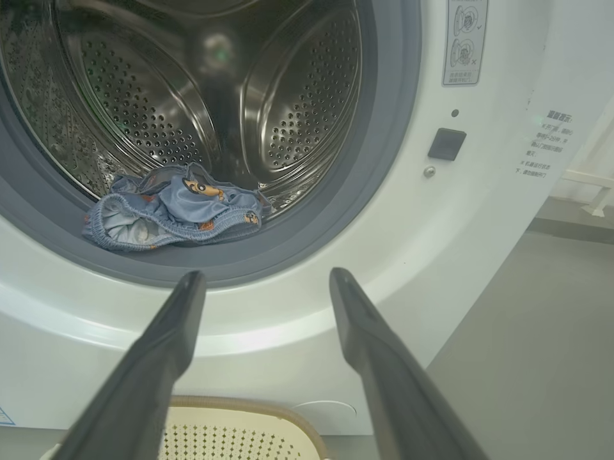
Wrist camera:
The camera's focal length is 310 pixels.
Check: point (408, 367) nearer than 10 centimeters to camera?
yes
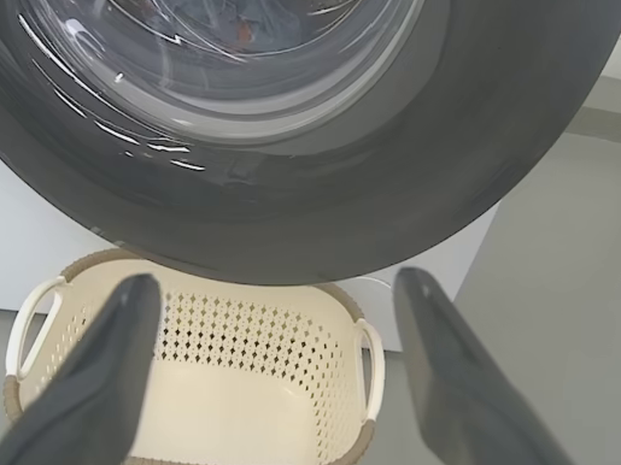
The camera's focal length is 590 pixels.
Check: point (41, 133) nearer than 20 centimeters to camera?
no
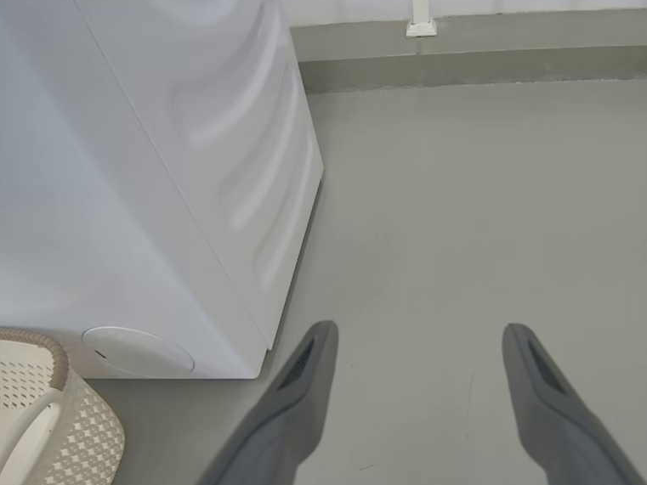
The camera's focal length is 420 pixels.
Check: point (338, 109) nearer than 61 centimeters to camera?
no
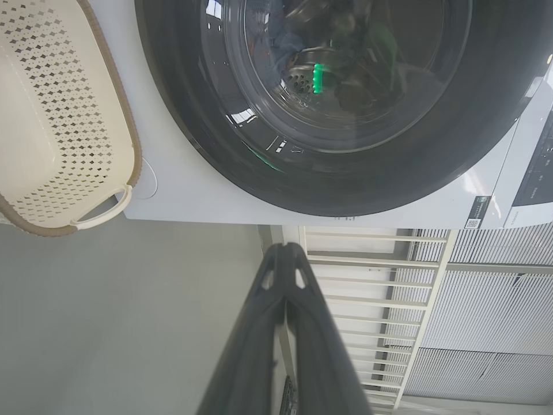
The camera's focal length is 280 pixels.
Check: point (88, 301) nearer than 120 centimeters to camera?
yes
